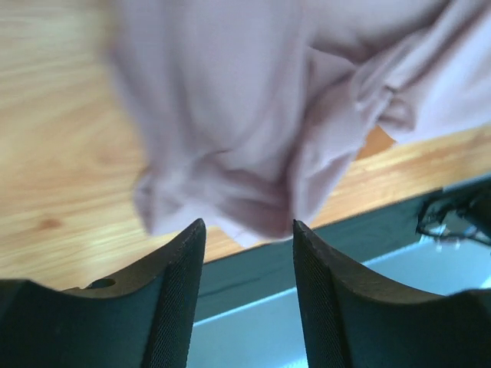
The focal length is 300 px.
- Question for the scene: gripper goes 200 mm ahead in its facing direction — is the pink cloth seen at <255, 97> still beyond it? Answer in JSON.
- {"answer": false}
